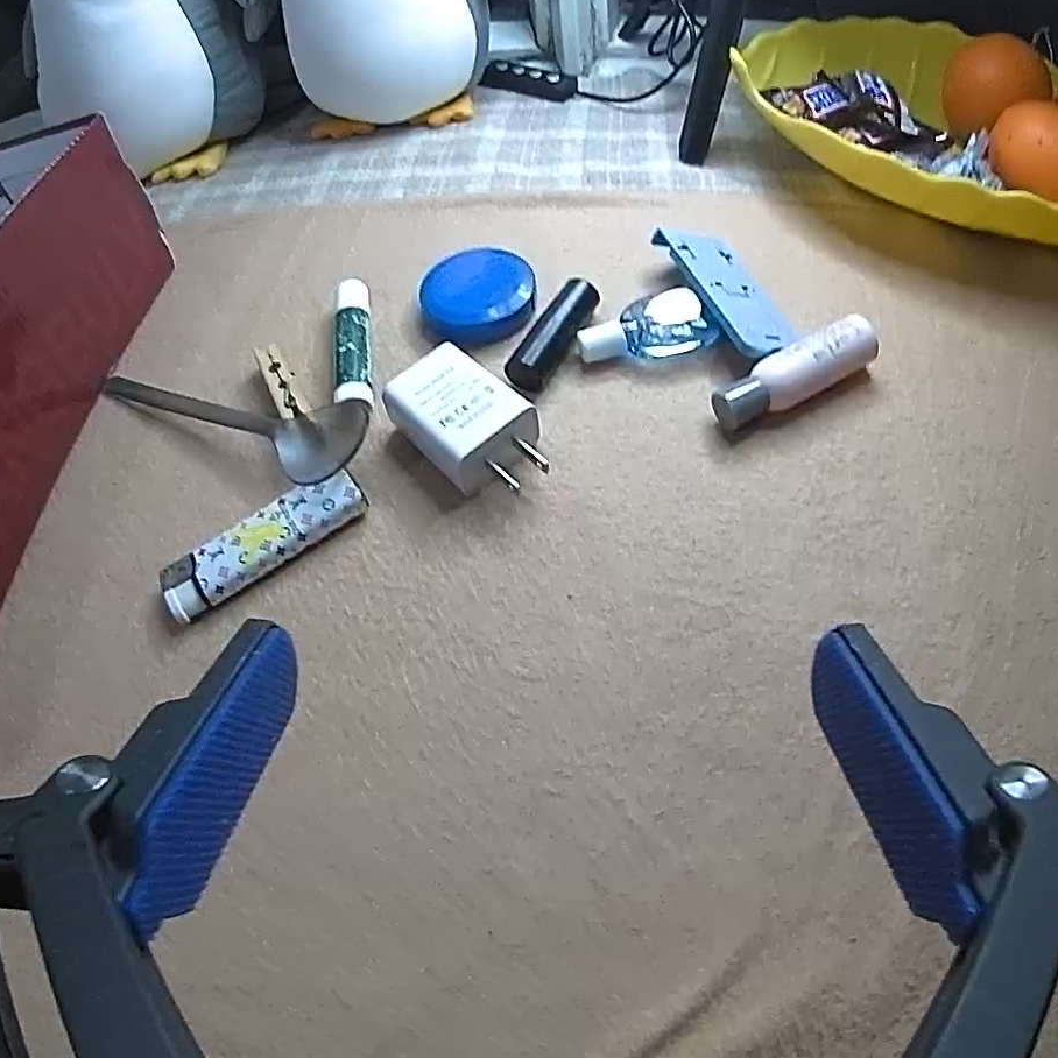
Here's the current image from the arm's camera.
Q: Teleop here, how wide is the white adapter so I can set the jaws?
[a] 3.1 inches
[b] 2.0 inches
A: b
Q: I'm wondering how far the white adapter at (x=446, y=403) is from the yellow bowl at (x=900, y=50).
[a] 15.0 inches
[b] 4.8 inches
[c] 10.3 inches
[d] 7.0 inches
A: a
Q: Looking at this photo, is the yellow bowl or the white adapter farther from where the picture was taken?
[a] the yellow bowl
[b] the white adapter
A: a
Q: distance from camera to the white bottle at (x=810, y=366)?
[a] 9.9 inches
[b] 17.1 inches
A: a
